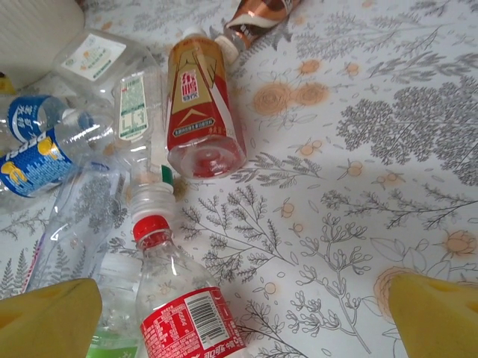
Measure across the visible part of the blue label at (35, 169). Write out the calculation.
Real span ≈ 4.8 cm
Edge pixels: (22, 146), (44, 186)
Span in the image = √((44 - 22)² + (186 - 146)²) = 46 px
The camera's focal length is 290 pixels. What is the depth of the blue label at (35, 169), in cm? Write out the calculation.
Distance = focal length × real span / span in the image = 290 × 4.8 / 46 = 30.3 cm
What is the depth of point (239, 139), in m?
0.260
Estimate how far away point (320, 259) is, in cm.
23.3
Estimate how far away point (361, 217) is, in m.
0.237
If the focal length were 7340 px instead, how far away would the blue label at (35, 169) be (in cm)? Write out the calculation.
Distance = focal length × real span / span in the image = 7340 × 4.8 / 46 = 765.9 cm
